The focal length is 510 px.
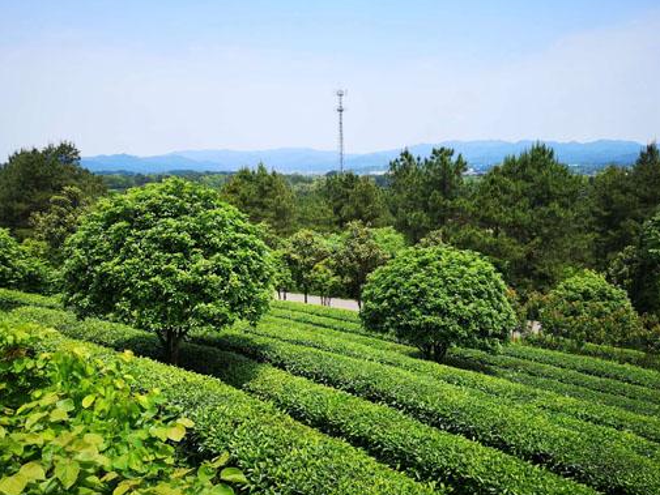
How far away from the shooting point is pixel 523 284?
3342 cm

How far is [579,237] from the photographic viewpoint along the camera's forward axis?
35.5 meters

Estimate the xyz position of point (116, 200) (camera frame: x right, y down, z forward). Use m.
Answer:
(-5.04, -1.11, 11.93)

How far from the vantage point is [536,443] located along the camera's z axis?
8.64 metres

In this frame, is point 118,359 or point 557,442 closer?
point 118,359

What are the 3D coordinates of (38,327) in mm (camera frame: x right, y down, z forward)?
(-2598, 711, 4493)

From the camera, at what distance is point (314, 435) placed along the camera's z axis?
760cm

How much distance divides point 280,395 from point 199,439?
7.64ft

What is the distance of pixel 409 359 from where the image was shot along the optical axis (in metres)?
14.3

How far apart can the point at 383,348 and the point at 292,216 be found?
104 feet

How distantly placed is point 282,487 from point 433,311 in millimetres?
9403

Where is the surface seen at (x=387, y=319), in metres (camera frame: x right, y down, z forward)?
(1.80, 2.25, 15.83)

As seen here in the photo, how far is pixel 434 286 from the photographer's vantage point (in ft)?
50.3

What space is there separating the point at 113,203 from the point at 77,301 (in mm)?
2408

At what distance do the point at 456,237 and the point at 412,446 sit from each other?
85.5ft

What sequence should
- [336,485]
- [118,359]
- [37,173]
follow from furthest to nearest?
[37,173]
[336,485]
[118,359]

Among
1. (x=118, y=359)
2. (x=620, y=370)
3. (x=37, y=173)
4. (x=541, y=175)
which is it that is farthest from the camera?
(x=37, y=173)

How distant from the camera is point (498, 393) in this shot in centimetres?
1196

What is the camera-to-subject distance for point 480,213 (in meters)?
33.5

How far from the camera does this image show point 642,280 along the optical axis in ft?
114

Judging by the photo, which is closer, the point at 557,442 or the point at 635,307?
the point at 557,442

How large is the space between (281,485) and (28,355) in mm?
3551

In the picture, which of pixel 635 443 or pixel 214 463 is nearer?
pixel 214 463
